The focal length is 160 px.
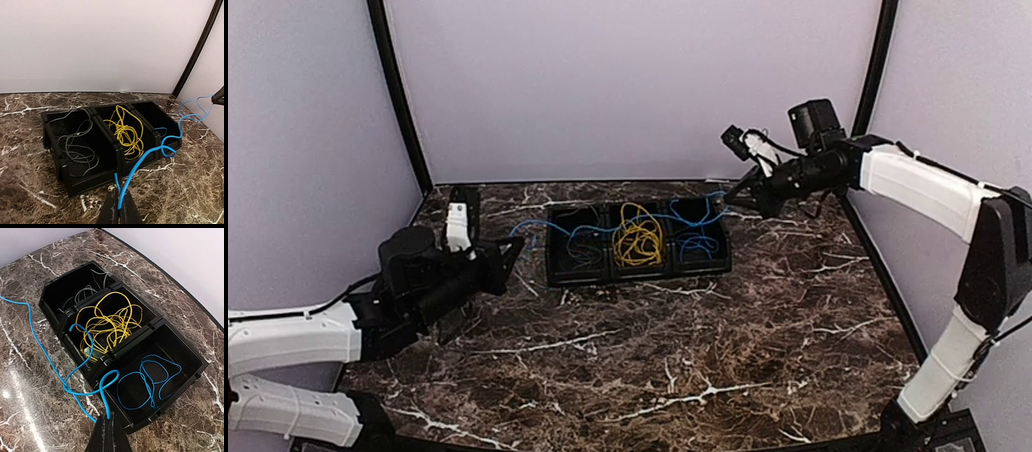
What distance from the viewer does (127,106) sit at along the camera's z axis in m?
0.44

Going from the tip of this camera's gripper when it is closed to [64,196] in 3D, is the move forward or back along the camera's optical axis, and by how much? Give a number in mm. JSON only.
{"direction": "forward", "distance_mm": 177}

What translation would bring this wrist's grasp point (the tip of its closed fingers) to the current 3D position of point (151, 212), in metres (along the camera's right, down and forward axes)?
(0.078, 0.158, 0.195)

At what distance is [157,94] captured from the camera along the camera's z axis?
0.87 meters

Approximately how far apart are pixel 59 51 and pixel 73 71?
0.10 meters

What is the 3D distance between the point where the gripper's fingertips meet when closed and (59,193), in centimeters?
23.1

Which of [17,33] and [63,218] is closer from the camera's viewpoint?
[63,218]

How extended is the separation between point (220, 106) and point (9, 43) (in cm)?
94.2

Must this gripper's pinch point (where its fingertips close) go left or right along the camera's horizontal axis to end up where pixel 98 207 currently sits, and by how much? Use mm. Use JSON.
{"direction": "left", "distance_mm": 31}

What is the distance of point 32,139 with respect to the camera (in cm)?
34.9

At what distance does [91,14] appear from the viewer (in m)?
0.45

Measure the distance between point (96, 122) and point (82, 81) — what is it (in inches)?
11.58

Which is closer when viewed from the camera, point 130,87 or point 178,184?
point 178,184

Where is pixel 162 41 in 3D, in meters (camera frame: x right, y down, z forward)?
(0.224, -0.316, 0.650)

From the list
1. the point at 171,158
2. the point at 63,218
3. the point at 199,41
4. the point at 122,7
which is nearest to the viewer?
the point at 63,218

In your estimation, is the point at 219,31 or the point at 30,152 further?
the point at 219,31

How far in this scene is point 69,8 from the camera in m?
0.41

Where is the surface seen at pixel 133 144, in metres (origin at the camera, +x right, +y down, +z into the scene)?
(0.058, 0.088, 0.422)

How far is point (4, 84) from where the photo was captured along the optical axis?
17.87 inches

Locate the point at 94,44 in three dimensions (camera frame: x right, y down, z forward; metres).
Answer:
(-0.061, -0.237, 0.529)

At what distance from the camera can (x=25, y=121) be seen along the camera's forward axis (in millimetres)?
387

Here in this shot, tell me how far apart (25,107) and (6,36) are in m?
0.23

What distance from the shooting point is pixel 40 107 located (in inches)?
17.77

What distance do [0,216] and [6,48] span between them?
44.4 cm

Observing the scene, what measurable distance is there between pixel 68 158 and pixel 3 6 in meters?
0.45

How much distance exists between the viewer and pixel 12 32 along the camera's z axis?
14.62 inches

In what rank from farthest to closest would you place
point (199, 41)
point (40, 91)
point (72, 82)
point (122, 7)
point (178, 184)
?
point (199, 41) → point (72, 82) → point (40, 91) → point (122, 7) → point (178, 184)
